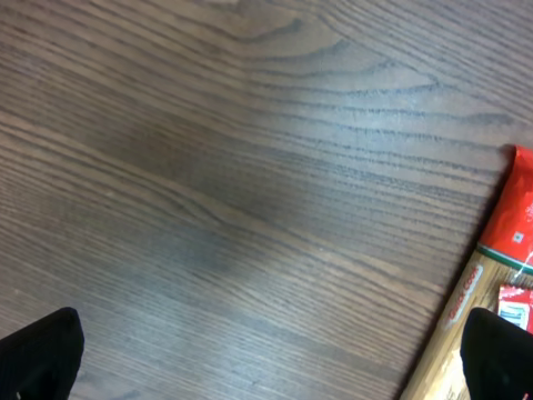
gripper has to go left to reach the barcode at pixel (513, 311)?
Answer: No
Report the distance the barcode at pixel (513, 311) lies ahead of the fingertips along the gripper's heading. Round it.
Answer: 0.09 metres
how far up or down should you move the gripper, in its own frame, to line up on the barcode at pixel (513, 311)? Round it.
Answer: Down by 0.08 metres
